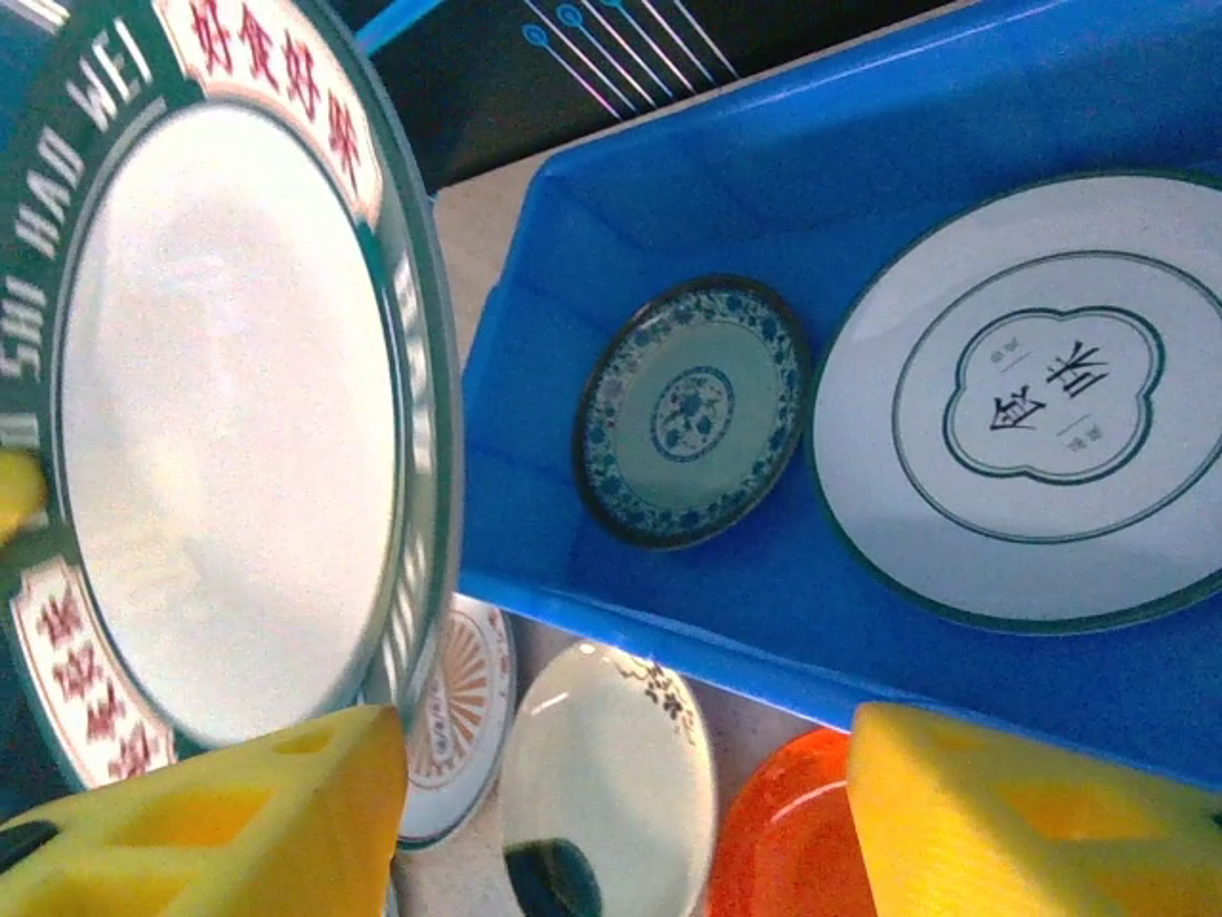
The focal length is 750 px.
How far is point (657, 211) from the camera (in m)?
0.415
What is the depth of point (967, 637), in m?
0.279
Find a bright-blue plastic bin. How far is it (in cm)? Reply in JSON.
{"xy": [799, 180], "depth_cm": 35.2}
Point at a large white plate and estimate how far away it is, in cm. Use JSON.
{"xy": [1016, 425], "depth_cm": 28.1}
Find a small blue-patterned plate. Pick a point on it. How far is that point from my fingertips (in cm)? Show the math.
Where the fingertips would meet: pixel (624, 743), depth ~ 9.3 cm
Small blue-patterned plate: pixel (694, 400), depth ~ 40.1 cm
Ahead = object depth - fingertip depth = 40.1 - 9.3 = 30.8 cm
Right of the fingertips ~ 4.2 cm
Down from the fingertips ~ -7.0 cm
Distance = sqrt(ahead**2 + right**2 + down**2) = sqrt(30.8**2 + 4.2**2 + (-7.0)**2) = 31.9 cm
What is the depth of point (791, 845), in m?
0.301
